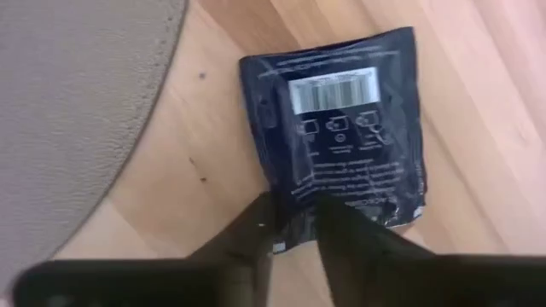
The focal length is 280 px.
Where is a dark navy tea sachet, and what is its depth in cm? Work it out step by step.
Location: (350, 128)
Edges: (258, 155), (420, 125)
Apparent size = √((420 − 258)² + (155 − 125)²) = 165 px
True size ≈ 5.7 cm
Distance = focal length × true size ÷ apparent size = 280 × 5.7 ÷ 165 = 9.7 cm
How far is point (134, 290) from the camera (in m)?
0.035
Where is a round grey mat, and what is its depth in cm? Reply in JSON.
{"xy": [77, 94], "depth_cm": 9.2}
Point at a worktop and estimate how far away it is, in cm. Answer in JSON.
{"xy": [478, 101], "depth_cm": 10.6}
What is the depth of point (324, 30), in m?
0.097
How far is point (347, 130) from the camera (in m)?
0.092
